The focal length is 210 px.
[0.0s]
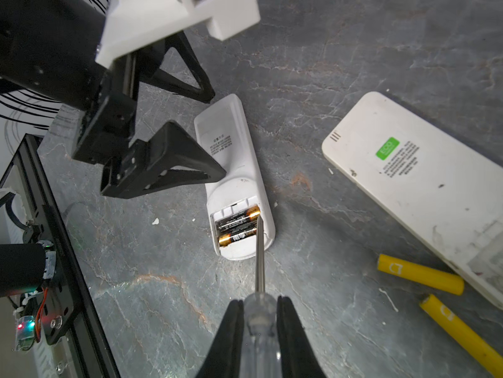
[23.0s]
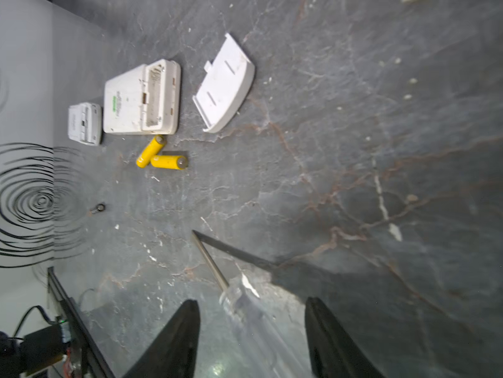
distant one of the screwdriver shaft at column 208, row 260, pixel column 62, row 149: pixel column 62, row 149
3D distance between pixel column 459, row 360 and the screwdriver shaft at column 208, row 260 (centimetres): 13.1
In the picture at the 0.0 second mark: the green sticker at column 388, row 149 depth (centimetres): 13.7
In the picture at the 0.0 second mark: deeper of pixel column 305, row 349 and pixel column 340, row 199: pixel column 340, row 199
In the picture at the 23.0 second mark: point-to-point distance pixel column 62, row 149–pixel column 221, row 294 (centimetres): 56.4
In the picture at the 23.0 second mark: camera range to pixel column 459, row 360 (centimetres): 7.1
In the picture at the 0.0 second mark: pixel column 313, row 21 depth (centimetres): 20.1
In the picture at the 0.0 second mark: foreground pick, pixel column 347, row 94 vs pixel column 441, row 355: pixel column 441, row 355
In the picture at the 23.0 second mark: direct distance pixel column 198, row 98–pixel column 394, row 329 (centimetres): 16.7
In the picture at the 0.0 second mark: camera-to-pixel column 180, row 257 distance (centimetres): 22.4
